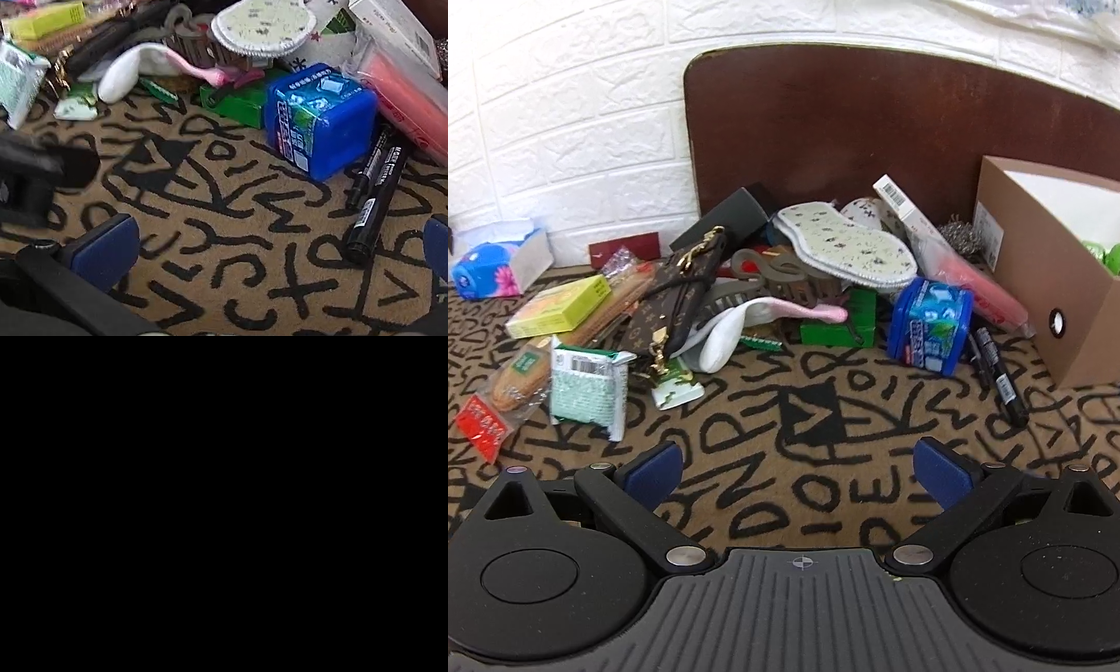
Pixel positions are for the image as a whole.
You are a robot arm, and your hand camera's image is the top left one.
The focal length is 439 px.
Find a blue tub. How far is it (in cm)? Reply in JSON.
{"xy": [319, 119], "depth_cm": 26.4}
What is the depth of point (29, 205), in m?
0.100
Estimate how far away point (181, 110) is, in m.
0.349
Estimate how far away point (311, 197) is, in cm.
27.8
